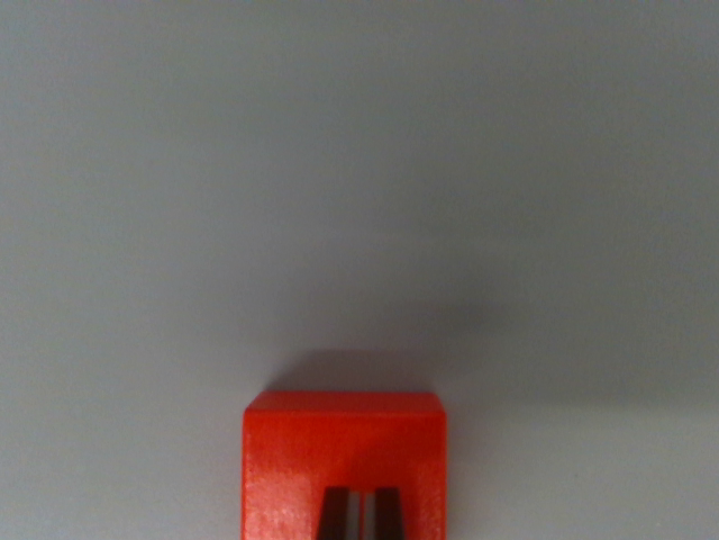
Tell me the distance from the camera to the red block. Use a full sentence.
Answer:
Relative to the camera, the red block sits at a depth of 5.7 in.
